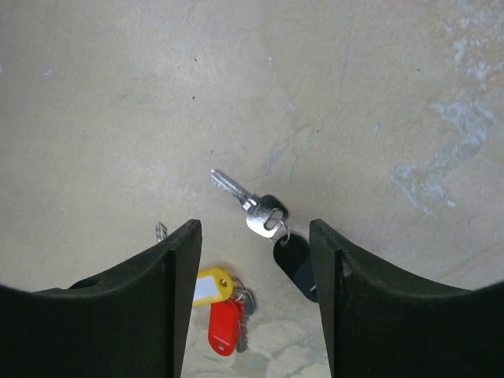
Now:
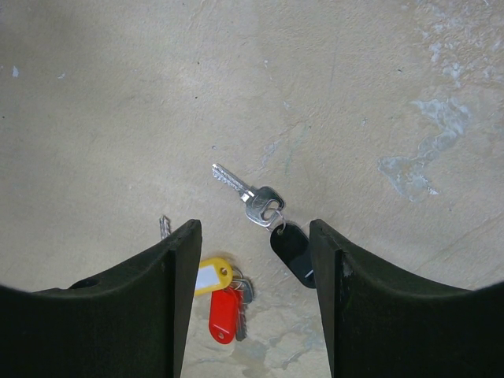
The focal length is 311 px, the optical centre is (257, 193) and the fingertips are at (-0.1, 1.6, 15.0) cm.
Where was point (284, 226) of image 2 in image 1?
[288, 237]
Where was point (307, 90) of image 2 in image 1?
[315, 90]
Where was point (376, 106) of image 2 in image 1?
[391, 110]
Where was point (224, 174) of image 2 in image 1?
[223, 181]
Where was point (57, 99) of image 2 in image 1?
[44, 98]
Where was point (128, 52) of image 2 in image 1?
[119, 47]
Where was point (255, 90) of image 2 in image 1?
[258, 91]
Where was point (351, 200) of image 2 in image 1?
[361, 210]
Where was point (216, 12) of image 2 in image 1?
[214, 3]
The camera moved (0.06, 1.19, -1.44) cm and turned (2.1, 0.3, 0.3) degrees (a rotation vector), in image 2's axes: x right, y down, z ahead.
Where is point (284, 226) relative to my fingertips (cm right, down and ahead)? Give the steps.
Match in image 1: (288, 237)
Lens distortion: small
Without the rotation = (288, 237) rotated by (-2.1, -0.3, -0.3) degrees = (287, 249)
Shift in y = 249 - 226 = 23 px
Pixels from centre = 249 - 193 = 56 px
Depth = (focal length · move down - pixels from centre · move ahead) / shift = (311 · 1.19 - 56 · (-1.44)) / 23 = (370.09 - (-80.64)) / 23 = 450.73 / 23 = 19.6 cm
Right of the camera = (x - centre x) · depth / focal length = (284 - 257) · 19.6 / 311 = 1.7 cm
Down from the camera = (y - centre y) · depth / focal length = (226 - 193) · 19.6 / 311 = 2.1 cm
From the fingertips = (right, down, depth) - fingertips = (1.7, 2.1, 19.6) - (-0.1, 1.6, 15.0) = (1.8, 0.5, 4.6) cm
Is that point where the fingertips would close? no
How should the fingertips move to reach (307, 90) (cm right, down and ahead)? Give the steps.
Match in image 1: (315, 90)
Lens distortion: small, but there's too little parallax to triangulate reliably
Depth by eye ≈ 18.0 cm
Right of the camera = (x - centre x) · depth / focal length = (307 - 257) · 18.0 / 311 = 2.9 cm
Down from the camera = (y - centre y) · depth / focal length = (90 - 193) · 18.0 / 311 = -6.0 cm
From the fingertips = (right, down, depth) - fingertips = (2.9, -6.0, 18.0) - (-0.1, 1.6, 15.0) = (3.0, -7.6, 3.0) cm
Is that point where the fingertips would close? no
